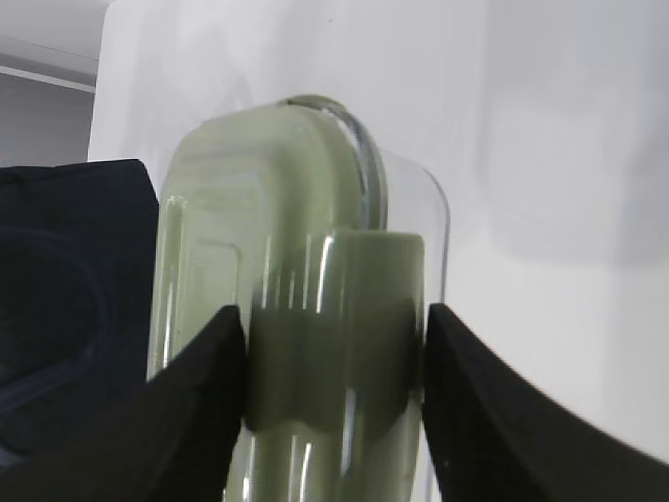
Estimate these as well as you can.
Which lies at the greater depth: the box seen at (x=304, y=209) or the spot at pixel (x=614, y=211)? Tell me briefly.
The spot at pixel (x=614, y=211).
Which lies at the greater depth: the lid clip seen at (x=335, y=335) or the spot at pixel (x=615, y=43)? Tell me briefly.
The spot at pixel (x=615, y=43).
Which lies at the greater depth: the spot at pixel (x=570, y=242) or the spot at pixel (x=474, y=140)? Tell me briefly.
The spot at pixel (x=474, y=140).
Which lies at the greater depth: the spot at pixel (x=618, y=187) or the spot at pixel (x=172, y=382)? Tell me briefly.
The spot at pixel (x=618, y=187).
